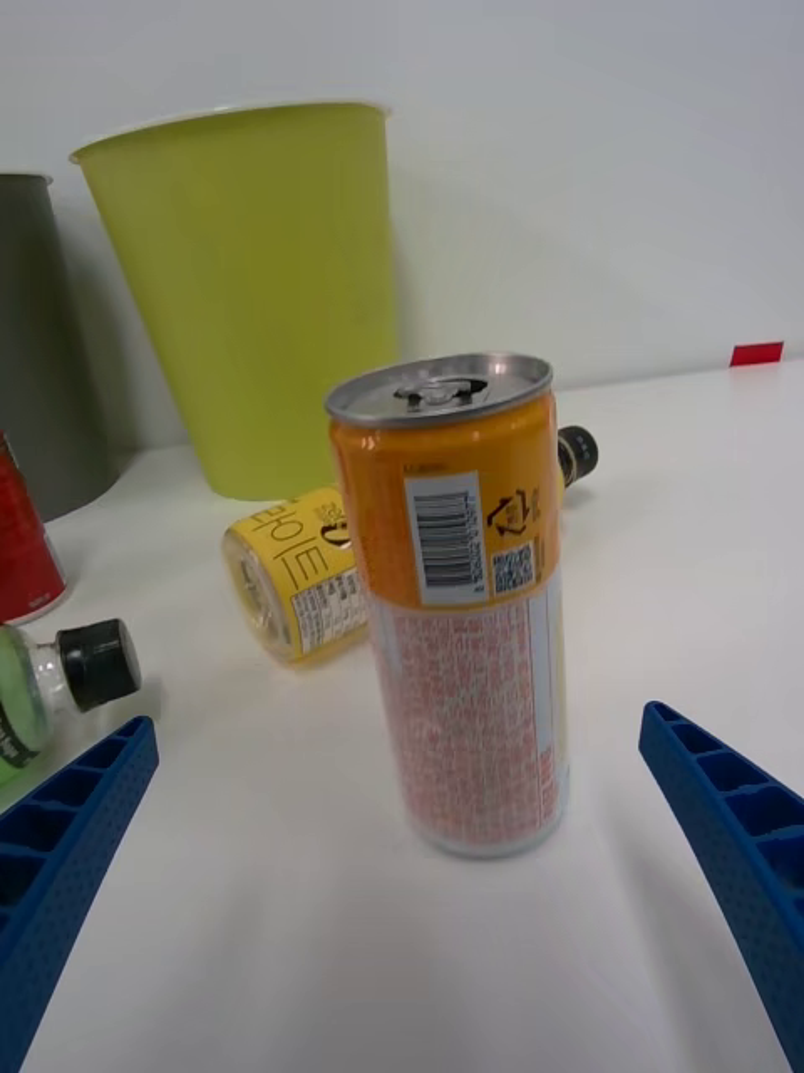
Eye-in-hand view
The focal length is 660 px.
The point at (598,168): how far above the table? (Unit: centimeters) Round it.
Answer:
18 centimetres.
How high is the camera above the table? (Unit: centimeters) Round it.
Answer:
17 centimetres.
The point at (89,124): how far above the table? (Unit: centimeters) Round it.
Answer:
26 centimetres.
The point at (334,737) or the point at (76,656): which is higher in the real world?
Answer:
The point at (76,656).
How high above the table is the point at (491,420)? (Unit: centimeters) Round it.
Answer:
13 centimetres.
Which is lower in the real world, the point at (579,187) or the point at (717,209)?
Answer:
The point at (717,209).
